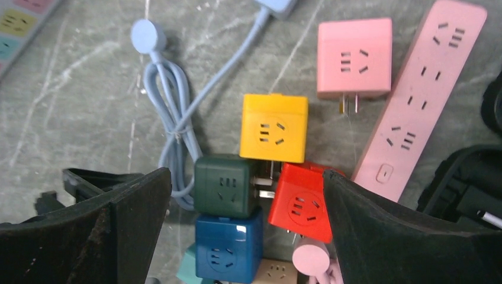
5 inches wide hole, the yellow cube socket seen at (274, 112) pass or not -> Yes.
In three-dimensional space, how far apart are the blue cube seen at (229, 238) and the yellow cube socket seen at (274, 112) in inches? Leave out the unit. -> 5
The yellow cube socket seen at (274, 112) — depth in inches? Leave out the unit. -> 9
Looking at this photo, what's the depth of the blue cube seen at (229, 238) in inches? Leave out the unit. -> 10
